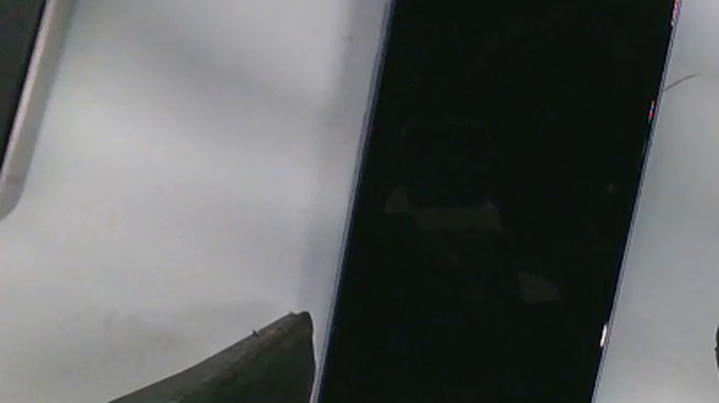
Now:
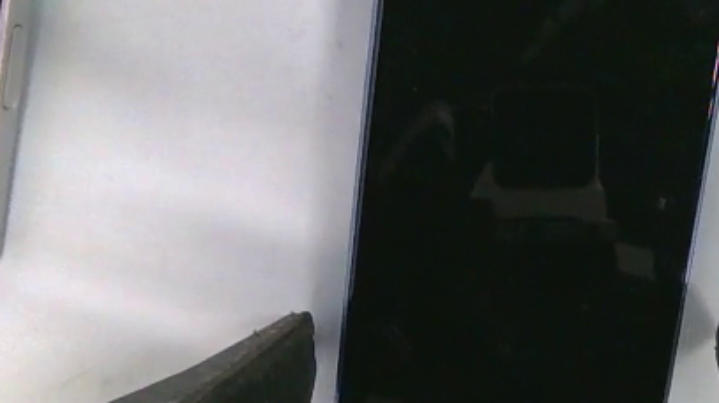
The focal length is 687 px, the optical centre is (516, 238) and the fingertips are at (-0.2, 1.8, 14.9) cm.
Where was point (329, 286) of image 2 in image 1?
[323, 256]
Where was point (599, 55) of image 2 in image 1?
[565, 68]
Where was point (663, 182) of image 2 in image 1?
[612, 172]
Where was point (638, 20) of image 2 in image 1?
[597, 42]
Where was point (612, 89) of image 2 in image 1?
[574, 96]
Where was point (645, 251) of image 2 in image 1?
[592, 232]
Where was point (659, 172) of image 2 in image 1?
[610, 163]
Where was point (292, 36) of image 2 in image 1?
[309, 28]
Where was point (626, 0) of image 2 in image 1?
[588, 25]
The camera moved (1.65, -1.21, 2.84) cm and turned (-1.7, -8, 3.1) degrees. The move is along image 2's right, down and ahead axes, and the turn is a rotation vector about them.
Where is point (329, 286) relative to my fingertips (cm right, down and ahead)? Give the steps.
Same point in image 1: (323, 256)
Lens distortion: small
Without the rotation = (323, 256) rotated by (1.7, 8, -3.1) degrees = (424, 243)
Shift in x = 424 - 329 = 95 px
Pixels from centre = 424 - 516 = -92 px
Depth = (focal length * move right - pixels from centre * move ahead) / shift = (687 * 1.65 - (-92) * 2.84) / 95 = (1133.55 - (-261.28)) / 95 = 1394.83 / 95 = 14.7 cm
Right of the camera = (x - centre x) * depth / focal length = (329 - 516) * 14.7 / 687 = -4.0 cm
Down from the camera = (y - centre y) * depth / focal length = (286 - 238) * 14.7 / 687 = 1.0 cm
Offset = (right, down, depth) - fingertips = (-4.0, 1.0, 14.7) - (-0.2, 1.8, 14.9) = (-3.8, -0.8, -0.2) cm
Between the fingers? maybe
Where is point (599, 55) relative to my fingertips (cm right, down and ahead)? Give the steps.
Same point in image 1: (565, 68)
Lens distortion: small
Without the rotation = (565, 68) rotated by (1.7, 8, -3.1) degrees = (654, 38)
Shift in x = 654 - 599 = 55 px
Pixels from centre = 654 - 516 = 138 px
Depth = (focal length * move right - pixels from centre * move ahead) / shift = (687 * 1.65 - 138 * 2.84) / 55 = (1133.55 - 391.92) / 55 = 741.63 / 55 = 13.5 cm
Right of the camera = (x - centre x) * depth / focal length = (599 - 516) * 13.5 / 687 = 1.6 cm
Down from the camera = (y - centre y) * depth / focal length = (55 - 238) * 13.5 / 687 = -3.6 cm
Offset = (right, down, depth) - fingertips = (1.6, -3.6, 13.5) - (-0.2, 1.8, 14.9) = (1.8, -5.4, -1.4) cm
Between the fingers? no
